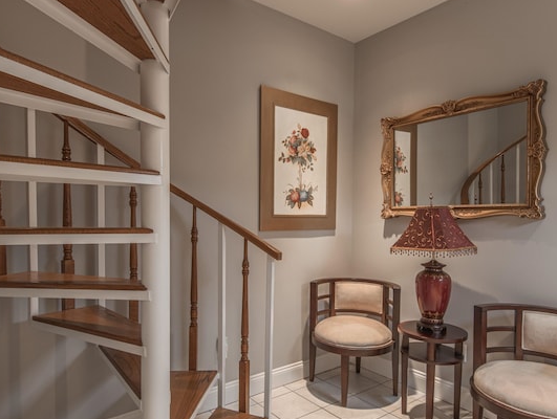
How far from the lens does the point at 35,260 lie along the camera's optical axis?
164cm

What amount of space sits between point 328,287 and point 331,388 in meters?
0.72

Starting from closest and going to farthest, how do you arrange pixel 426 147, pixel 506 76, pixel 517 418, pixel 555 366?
pixel 517 418 → pixel 555 366 → pixel 506 76 → pixel 426 147

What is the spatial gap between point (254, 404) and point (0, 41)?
7.82 feet

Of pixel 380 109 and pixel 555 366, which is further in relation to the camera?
pixel 380 109

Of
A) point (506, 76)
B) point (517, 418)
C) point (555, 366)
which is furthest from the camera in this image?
point (506, 76)

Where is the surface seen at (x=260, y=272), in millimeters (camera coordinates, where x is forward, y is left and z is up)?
(2550, 124, -442)

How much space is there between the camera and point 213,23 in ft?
7.74

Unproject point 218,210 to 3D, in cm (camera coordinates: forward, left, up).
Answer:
(237, 38, -1)

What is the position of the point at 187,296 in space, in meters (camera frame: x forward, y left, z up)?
(2.20, 0.55, -0.53)

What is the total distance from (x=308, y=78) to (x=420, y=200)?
1.22 meters

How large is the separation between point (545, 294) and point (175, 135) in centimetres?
227

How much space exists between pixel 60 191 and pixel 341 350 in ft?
5.87

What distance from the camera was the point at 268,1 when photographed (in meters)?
2.56

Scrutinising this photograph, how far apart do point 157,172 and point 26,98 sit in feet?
1.32

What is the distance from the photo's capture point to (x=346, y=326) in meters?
2.42

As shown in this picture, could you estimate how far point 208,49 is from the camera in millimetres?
2334

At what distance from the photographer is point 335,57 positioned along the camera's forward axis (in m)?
3.00

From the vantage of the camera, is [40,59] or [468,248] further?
[468,248]

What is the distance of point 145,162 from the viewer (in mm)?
1284

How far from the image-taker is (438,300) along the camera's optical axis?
6.97 feet

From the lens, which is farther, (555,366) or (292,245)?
(292,245)

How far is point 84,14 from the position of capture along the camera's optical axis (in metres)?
1.04
